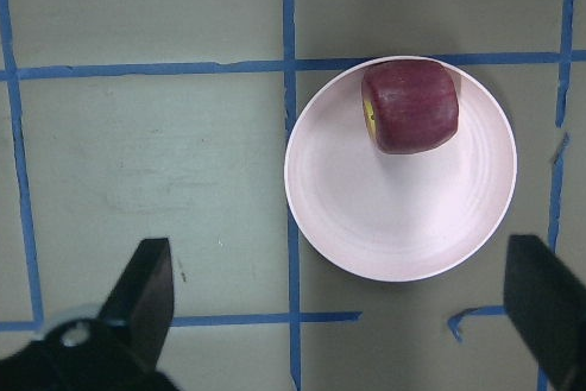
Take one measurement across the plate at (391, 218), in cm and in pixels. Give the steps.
Real size ~ 20.0 cm
Edges: (321, 89), (479, 247)
Size in pixels = sqrt((479 - 321)**2 + (247 - 89)**2) = 223 px
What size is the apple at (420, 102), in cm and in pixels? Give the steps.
Real size ~ 7.2 cm
Edges: (364, 114), (456, 96)
Size in pixels = sqrt((456 - 364)**2 + (114 - 96)**2) = 94 px
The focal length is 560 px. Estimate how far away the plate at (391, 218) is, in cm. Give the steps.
Depth = focal length * real size / size in pixels = 560 * 20.0 / 223 = 50.2 cm
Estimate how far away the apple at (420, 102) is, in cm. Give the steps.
Depth = focal length * real size / size in pixels = 560 * 7.2 / 94 = 42.9 cm
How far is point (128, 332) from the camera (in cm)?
11.0
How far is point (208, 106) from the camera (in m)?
0.49
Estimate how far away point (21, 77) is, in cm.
48.0
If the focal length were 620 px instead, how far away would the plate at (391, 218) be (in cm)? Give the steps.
Depth = focal length * real size / size in pixels = 620 * 20.0 / 223 = 55.6 cm
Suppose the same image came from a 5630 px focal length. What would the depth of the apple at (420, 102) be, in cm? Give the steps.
Depth = focal length * real size / size in pixels = 5630 * 7.2 / 94 = 431.2 cm
